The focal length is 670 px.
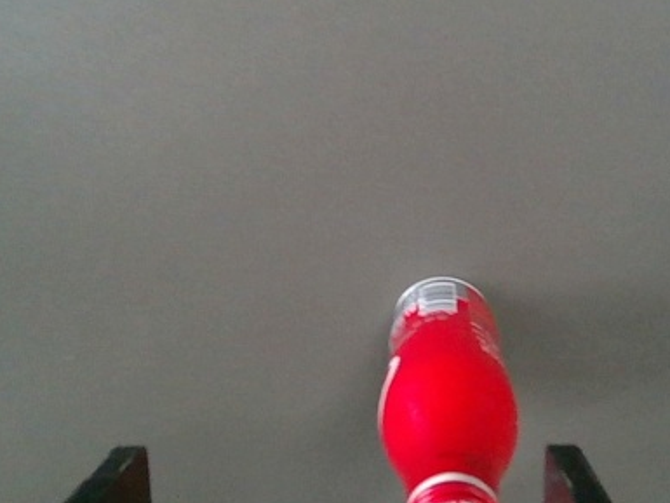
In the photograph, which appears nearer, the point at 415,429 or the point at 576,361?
the point at 415,429

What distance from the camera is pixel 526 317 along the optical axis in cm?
34.3

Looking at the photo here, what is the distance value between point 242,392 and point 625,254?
21.3 centimetres

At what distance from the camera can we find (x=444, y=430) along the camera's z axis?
0.661 feet

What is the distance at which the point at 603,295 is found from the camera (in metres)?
0.336

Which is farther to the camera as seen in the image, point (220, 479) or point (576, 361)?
point (220, 479)

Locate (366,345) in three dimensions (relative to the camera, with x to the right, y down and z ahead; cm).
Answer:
(1.7, 4.9, 35.4)

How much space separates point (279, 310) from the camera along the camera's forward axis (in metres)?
0.354

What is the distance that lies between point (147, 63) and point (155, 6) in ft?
0.091

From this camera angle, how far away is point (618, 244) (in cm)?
33.0

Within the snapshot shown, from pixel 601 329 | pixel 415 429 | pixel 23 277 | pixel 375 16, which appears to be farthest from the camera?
pixel 23 277

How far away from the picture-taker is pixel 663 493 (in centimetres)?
35.8

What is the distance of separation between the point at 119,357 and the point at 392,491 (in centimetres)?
16.6

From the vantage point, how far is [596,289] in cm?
33.6

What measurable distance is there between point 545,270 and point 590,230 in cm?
3.0

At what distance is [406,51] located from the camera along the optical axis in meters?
0.318

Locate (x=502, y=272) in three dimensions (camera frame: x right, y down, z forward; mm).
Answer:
(86, 11, 339)

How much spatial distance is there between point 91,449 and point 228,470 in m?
0.078

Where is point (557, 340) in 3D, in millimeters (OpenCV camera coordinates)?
(116, 46, 344)

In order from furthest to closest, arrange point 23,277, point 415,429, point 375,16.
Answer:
point 23,277, point 375,16, point 415,429

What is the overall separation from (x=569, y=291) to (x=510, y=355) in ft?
0.150

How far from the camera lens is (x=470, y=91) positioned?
31.9 centimetres
